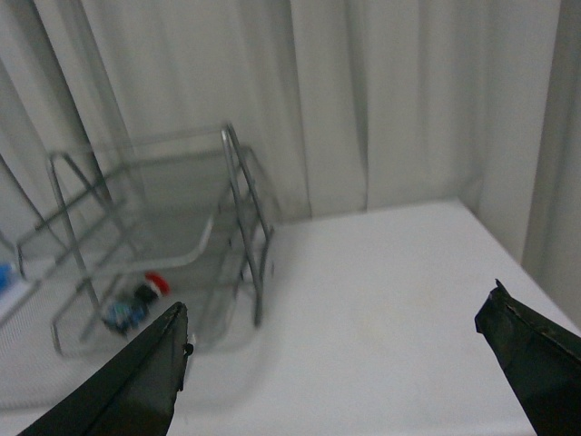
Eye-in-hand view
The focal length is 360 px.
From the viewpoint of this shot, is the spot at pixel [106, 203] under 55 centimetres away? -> No
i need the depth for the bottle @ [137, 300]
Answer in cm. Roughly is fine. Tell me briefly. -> 43 centimetres or so.
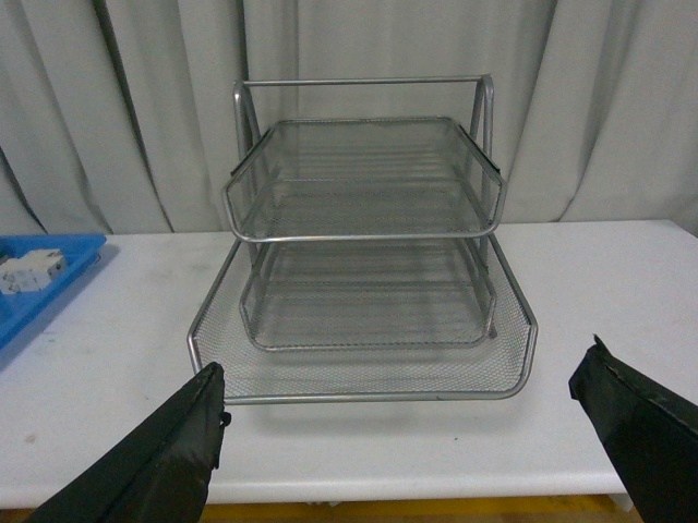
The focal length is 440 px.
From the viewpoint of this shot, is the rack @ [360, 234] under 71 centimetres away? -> Yes
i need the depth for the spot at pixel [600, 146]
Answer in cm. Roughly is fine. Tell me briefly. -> 65 centimetres or so.
